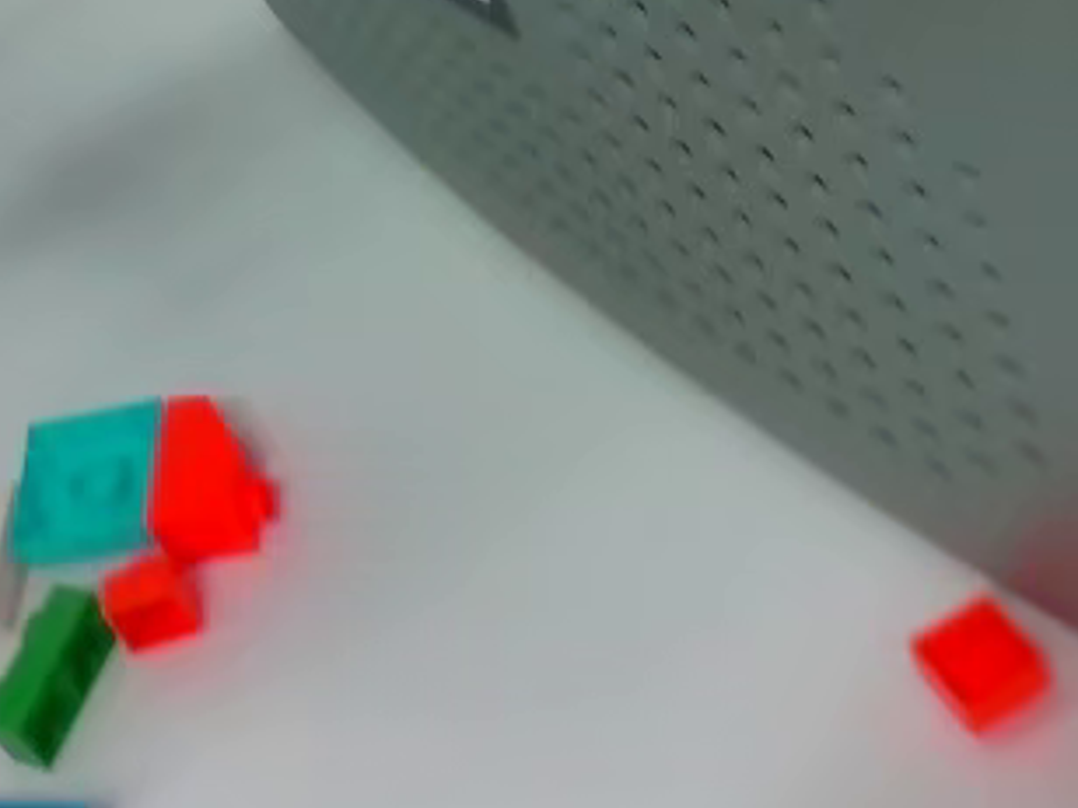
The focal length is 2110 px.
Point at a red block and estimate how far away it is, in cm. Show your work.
Position in the image: (988, 673)
Edge pixels: (946, 695), (1022, 633)
Size in pixels = √((1022 − 946)² + (695 − 633)²) = 98 px
Actual size ≈ 1.6 cm
Depth = focal length × actual size ÷ size in pixels = 2110 × 1.6 ÷ 98 = 34.4 cm
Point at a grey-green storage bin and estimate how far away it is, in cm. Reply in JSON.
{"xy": [964, 96], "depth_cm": 26.0}
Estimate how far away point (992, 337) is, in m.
0.30
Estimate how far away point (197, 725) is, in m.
0.40
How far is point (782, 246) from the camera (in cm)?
33.3
